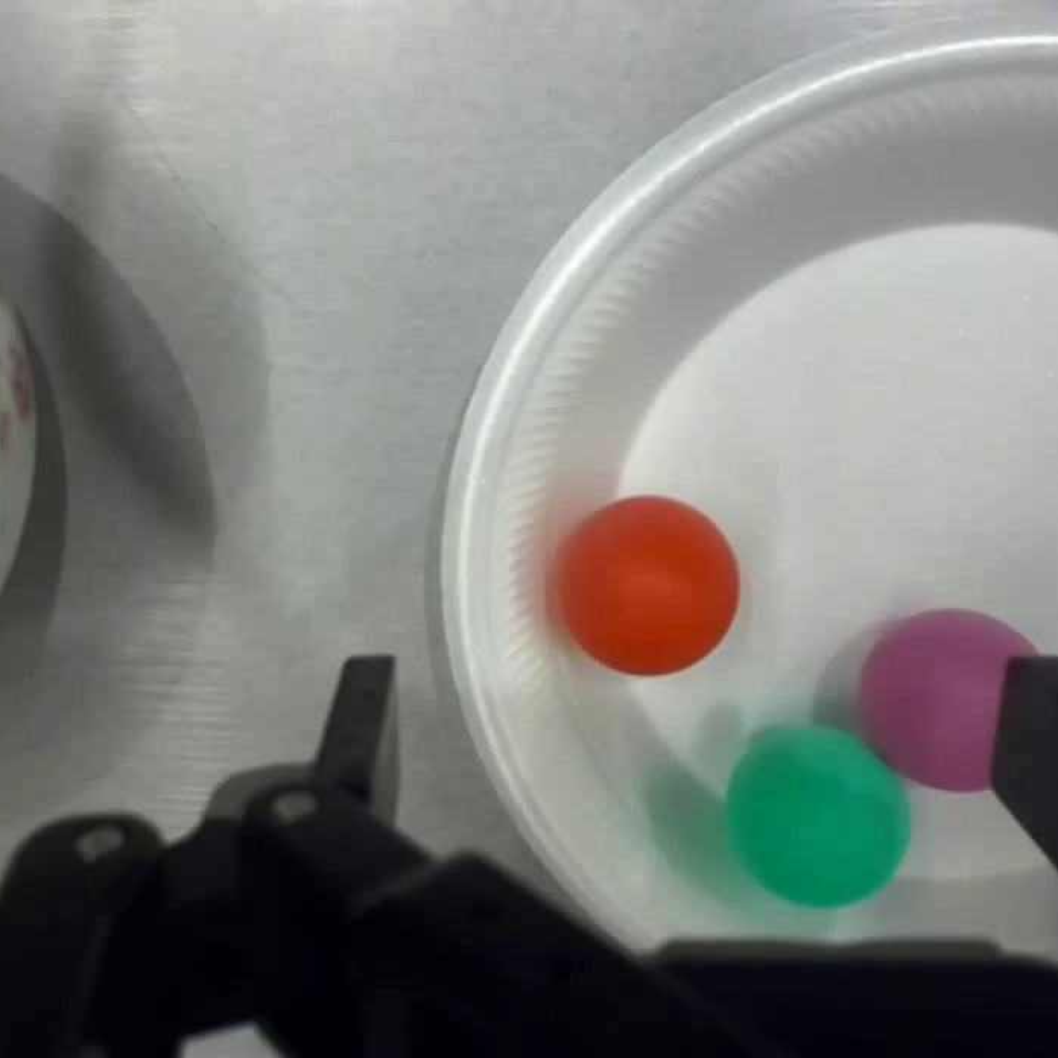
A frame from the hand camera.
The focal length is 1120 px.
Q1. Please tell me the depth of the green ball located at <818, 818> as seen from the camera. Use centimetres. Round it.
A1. 23 centimetres

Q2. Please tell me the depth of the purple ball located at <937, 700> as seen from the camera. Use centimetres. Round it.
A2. 23 centimetres

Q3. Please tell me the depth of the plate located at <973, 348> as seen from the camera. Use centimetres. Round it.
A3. 25 centimetres

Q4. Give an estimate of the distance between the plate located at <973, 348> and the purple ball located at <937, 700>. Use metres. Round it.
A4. 0.08 metres

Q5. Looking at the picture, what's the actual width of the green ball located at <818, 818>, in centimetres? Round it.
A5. 4 centimetres

